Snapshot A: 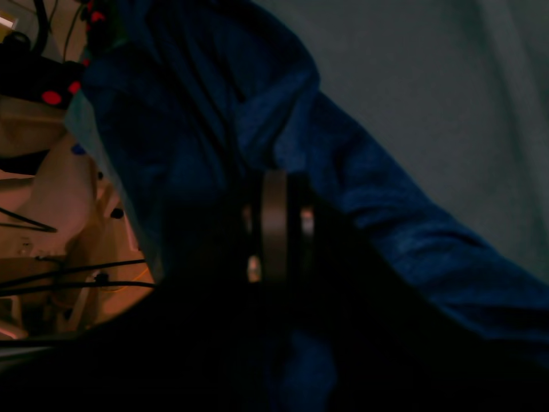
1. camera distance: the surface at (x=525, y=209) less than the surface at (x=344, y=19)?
yes
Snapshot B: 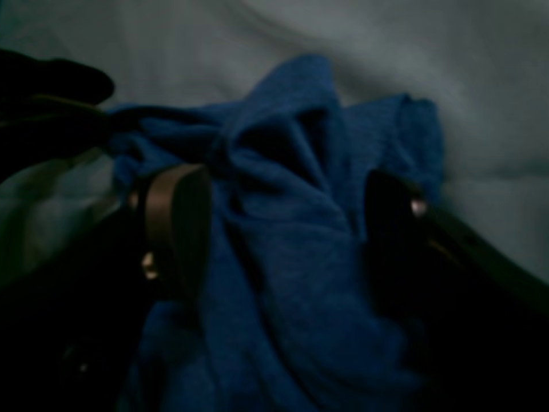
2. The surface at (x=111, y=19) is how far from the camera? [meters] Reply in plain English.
Looking through the camera, the surface at (x=111, y=19) is about 0.332 m away.
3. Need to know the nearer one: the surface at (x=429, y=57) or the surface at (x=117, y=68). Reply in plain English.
Checking the surface at (x=429, y=57) against the surface at (x=117, y=68), the one with less depth is the surface at (x=429, y=57).
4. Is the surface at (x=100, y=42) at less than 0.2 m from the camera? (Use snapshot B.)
no
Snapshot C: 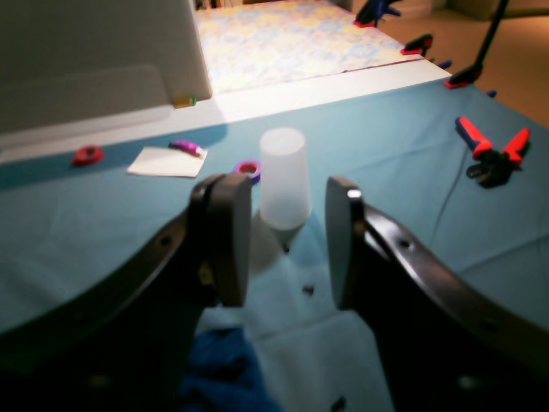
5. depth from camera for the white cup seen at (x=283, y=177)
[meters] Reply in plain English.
Along the camera's viewing axis, the white cup seen at (x=283, y=177) is 0.415 m out.
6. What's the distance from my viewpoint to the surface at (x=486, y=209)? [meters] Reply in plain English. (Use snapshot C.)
The photo places the surface at (x=486, y=209) at a depth of 0.481 m.
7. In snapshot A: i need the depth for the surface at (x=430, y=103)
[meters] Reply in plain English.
The distance from the camera to the surface at (x=430, y=103) is 0.159 m.
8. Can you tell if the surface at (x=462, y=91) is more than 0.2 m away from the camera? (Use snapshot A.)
no
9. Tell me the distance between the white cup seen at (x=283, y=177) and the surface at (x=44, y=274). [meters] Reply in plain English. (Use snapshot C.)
The distance separating the white cup seen at (x=283, y=177) and the surface at (x=44, y=274) is roughly 0.347 m.
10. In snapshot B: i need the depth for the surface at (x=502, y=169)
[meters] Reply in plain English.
Measured from the camera, the surface at (x=502, y=169) is 0.136 m away.
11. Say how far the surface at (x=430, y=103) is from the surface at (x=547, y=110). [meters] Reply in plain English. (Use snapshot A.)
Measured in 3D, the distance from the surface at (x=430, y=103) to the surface at (x=547, y=110) is 0.049 m.
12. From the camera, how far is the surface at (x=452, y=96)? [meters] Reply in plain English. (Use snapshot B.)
The camera is separated from the surface at (x=452, y=96) by 0.151 m.
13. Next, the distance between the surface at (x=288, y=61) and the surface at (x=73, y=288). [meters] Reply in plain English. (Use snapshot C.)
The surface at (x=73, y=288) lies at a distance from the surface at (x=288, y=61) of about 0.779 m.
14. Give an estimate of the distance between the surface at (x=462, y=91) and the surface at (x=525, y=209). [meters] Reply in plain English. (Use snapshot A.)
Straight-line distance, the surface at (x=462, y=91) to the surface at (x=525, y=209): 0.064 m.
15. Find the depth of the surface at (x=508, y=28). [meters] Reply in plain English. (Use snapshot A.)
From where the picture was taken, the surface at (x=508, y=28) is about 0.141 m away.
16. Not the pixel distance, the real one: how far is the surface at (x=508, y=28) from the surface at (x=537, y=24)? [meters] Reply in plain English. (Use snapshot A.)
The actual distance between the surface at (x=508, y=28) and the surface at (x=537, y=24) is close to 0.011 m.
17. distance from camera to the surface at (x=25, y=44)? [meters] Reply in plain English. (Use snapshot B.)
The surface at (x=25, y=44) is at a depth of 0.442 m.
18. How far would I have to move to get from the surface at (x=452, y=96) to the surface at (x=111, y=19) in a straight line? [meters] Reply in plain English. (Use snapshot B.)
A straight line from the surface at (x=452, y=96) to the surface at (x=111, y=19) would be 0.346 m long.
